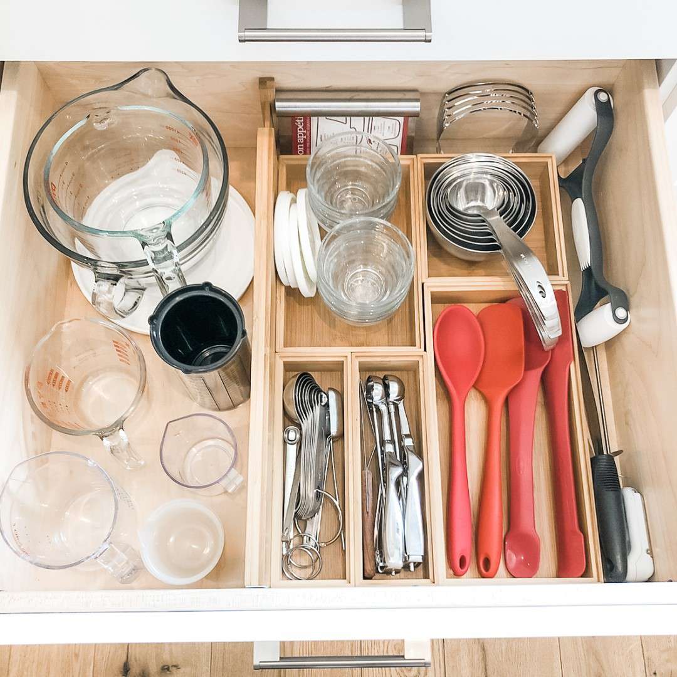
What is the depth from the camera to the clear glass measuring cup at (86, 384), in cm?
75.9
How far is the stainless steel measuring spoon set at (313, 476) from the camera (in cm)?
76.1
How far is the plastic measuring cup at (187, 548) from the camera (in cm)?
72.4
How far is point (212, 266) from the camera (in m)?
0.809
